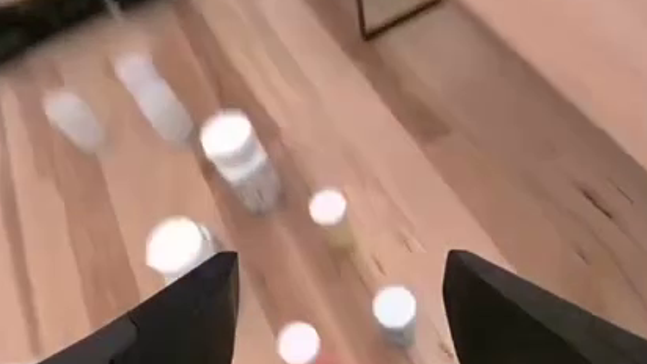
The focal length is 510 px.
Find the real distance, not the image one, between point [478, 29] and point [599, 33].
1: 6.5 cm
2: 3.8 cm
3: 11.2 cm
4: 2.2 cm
1
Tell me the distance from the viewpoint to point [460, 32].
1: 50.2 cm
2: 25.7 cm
1
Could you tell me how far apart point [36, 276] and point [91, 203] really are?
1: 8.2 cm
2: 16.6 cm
1
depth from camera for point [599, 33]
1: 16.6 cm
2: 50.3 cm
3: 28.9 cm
3
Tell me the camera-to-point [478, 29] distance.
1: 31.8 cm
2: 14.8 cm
1
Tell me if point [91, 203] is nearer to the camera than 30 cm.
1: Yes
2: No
2
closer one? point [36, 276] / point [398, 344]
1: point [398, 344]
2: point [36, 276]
1
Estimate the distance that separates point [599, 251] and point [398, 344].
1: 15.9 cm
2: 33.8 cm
1
